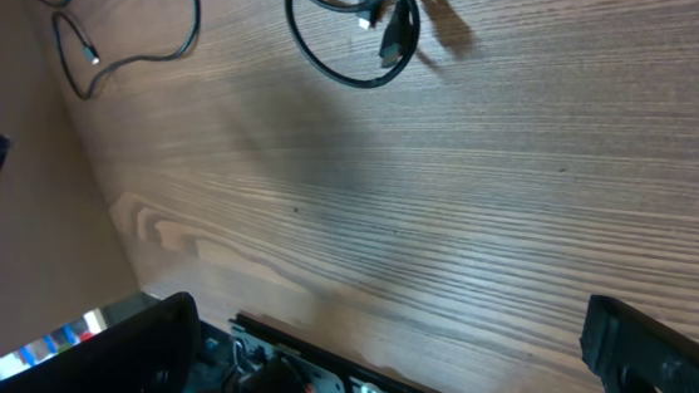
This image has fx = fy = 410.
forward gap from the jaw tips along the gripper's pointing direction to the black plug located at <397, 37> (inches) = 8
